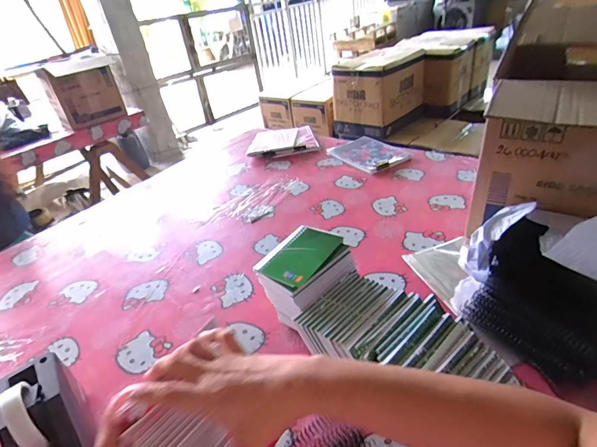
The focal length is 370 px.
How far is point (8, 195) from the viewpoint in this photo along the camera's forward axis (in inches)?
56.08

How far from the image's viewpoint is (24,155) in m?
1.596

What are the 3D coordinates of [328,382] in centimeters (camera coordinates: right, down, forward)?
(2.4, 12.9, 29.7)

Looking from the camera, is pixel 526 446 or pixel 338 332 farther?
pixel 338 332

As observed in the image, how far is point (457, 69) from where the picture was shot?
1.996 m

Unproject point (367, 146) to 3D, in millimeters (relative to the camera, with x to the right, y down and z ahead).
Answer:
(212, -237, 1131)

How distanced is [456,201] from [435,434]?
2.117ft

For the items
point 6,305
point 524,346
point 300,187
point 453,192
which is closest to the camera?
point 524,346

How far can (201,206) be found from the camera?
3.158 feet

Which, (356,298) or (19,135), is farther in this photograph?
(19,135)

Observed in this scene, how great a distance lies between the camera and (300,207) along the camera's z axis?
2.984ft

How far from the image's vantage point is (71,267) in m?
0.815

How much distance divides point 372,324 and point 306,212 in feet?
1.396

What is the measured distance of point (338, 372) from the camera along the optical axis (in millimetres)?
301

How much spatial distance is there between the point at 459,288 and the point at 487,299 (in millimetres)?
75

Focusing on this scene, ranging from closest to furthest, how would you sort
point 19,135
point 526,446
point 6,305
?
point 526,446 → point 6,305 → point 19,135

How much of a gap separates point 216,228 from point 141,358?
0.363 meters

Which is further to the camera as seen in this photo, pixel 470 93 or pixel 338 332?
pixel 470 93

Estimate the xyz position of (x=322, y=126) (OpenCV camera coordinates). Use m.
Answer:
(0.151, -0.618, 2.338)

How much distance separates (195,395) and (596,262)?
0.505 metres

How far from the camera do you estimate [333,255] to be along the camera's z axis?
1.882ft

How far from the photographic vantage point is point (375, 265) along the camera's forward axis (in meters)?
0.708

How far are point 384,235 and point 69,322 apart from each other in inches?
24.59
